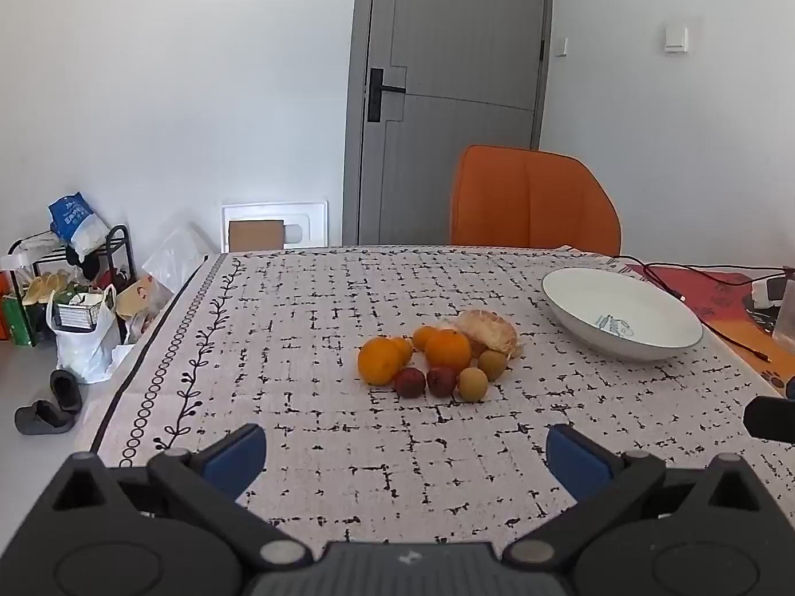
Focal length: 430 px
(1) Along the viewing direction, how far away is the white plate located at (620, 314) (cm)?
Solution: 49.9 cm or so.
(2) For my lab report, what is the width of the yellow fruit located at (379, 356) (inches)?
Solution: Maybe 1.5 in.
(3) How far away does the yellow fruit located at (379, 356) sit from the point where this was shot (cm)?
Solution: The yellow fruit located at (379, 356) sits about 34.2 cm away.
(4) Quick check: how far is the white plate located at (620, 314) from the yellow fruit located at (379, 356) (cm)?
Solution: roughly 33.6 cm
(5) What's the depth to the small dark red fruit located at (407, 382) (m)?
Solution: That's 0.338 m.
